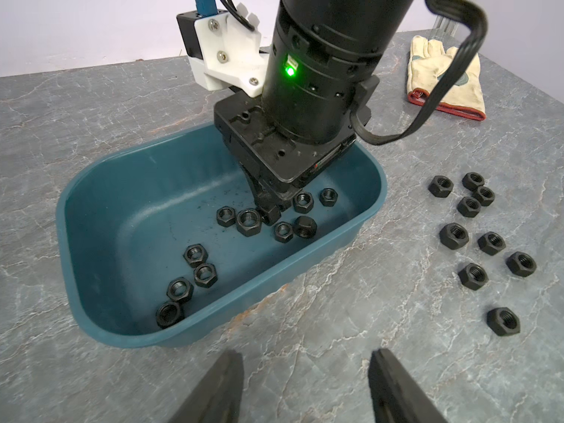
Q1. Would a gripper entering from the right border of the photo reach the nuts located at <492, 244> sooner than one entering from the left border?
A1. yes

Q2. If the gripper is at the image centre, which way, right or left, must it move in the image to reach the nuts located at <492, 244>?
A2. right

